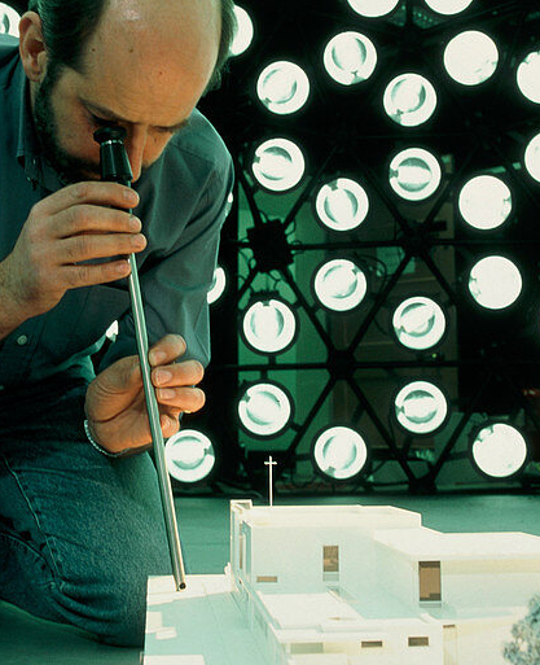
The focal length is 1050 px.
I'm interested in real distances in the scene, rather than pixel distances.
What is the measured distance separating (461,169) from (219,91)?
1108 millimetres

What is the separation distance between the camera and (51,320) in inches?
69.2

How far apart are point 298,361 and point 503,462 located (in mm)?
965

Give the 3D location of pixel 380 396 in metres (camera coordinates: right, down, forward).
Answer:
(0.48, 0.27, 4.67)

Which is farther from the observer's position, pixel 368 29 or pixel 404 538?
pixel 368 29

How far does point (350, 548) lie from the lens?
4.13 ft

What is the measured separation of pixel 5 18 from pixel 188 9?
3.03 meters

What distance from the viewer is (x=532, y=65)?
14.4 ft

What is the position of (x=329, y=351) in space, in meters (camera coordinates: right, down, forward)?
(0.26, 0.08, 4.58)

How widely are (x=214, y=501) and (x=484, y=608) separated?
3.42 m

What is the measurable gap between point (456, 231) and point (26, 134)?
3.27 meters

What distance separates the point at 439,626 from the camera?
0.88 m

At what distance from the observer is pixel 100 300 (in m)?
1.80

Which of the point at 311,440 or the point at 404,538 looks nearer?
the point at 404,538

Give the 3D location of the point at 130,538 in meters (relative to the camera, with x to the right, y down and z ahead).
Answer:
(-0.24, 0.35, 1.83)

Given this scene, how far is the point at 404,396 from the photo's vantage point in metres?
4.58

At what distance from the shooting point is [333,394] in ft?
15.2

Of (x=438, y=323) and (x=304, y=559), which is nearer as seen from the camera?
(x=304, y=559)

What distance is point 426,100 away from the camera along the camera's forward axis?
4.57 m

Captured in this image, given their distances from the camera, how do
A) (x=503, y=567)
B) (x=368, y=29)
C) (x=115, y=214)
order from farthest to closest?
(x=368, y=29), (x=115, y=214), (x=503, y=567)

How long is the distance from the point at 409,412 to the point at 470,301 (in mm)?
553

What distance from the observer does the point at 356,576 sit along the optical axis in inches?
48.4

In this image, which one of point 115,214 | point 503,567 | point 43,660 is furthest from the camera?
point 43,660
